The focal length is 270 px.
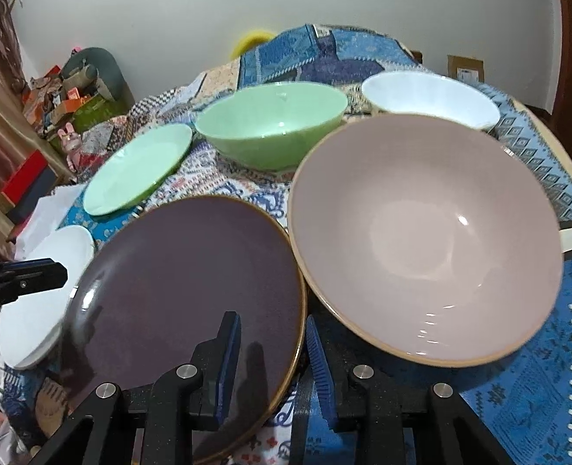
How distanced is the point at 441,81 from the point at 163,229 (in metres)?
0.331

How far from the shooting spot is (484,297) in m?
0.118

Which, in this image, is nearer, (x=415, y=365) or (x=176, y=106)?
(x=415, y=365)

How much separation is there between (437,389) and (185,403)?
74mm

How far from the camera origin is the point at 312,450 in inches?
3.48

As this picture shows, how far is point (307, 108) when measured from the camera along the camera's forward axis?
273mm

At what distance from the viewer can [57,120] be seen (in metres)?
1.039

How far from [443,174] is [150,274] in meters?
0.219

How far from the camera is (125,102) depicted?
1421 millimetres

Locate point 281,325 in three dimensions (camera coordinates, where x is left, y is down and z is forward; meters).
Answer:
(0.002, 0.044, 0.123)

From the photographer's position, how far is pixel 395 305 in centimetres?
13.2

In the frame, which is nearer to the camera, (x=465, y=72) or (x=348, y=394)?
(x=348, y=394)

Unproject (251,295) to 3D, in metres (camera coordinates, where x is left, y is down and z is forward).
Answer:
(0.018, 0.034, 0.139)

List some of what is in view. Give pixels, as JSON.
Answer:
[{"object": "tabletop", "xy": [538, 381]}]

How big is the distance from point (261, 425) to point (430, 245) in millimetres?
142

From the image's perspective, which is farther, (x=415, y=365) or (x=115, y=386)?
(x=415, y=365)

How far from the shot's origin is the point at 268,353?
0.116 meters

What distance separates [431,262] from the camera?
0.488 ft
